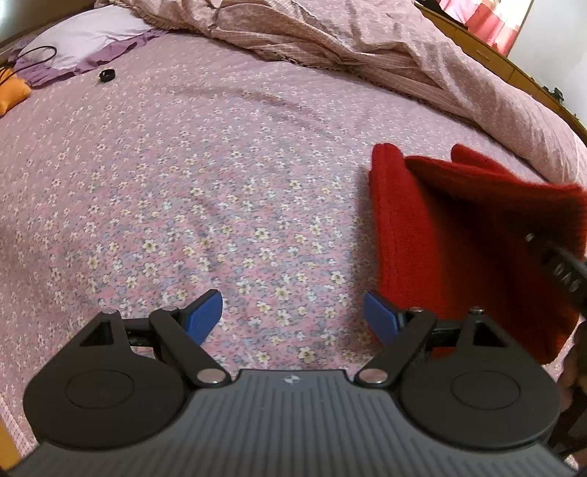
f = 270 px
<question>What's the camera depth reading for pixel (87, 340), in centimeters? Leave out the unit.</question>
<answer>6.6</answer>
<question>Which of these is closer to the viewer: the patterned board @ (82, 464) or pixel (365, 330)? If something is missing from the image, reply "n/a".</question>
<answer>n/a</answer>
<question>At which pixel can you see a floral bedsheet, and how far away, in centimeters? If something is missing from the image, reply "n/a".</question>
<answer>(220, 176), 25.3 cm</answer>
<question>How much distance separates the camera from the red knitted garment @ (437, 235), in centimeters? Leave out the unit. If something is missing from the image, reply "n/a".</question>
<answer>22.5</answer>
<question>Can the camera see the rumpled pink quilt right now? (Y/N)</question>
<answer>Y</answer>
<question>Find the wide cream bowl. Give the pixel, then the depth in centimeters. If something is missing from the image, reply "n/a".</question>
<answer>n/a</answer>
